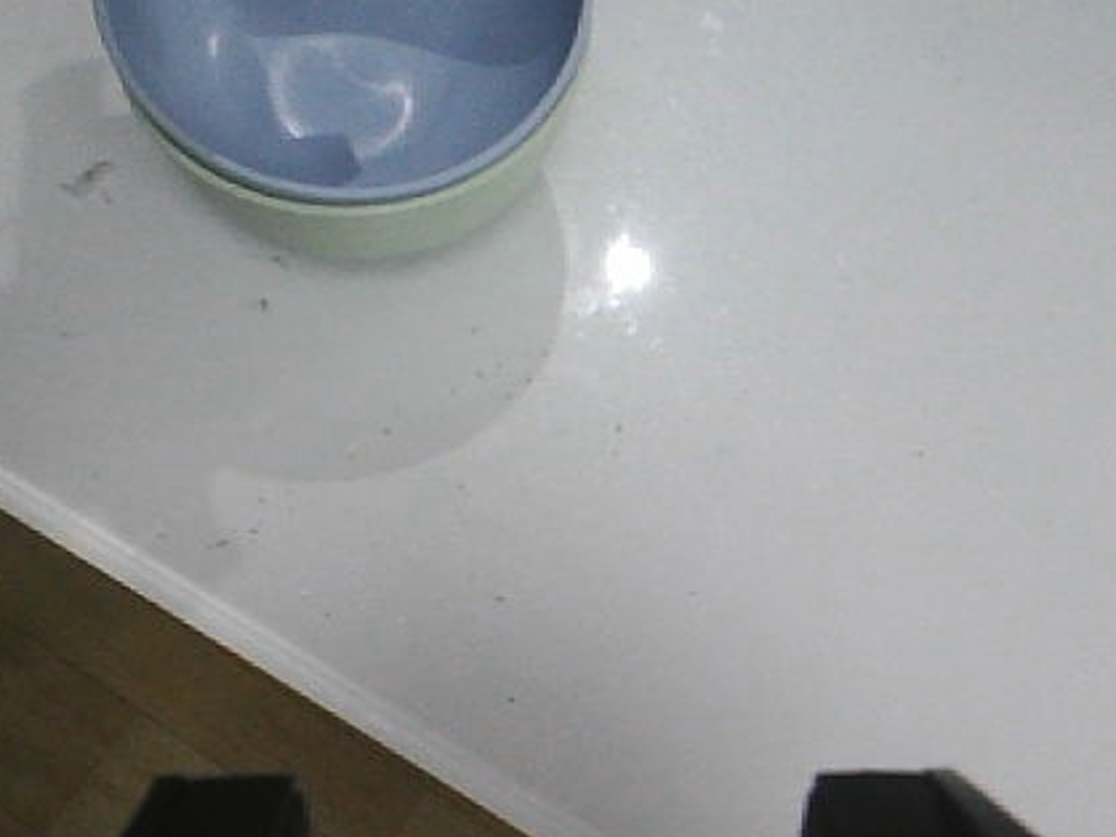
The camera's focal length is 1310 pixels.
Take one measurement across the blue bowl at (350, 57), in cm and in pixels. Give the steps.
True span ≈ 12.7 cm
Edges: (110, 57), (579, 57)
Span in the image = 579 - 110 = 469 px
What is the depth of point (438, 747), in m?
0.352
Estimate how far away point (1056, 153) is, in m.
0.431
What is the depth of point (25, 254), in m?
0.411
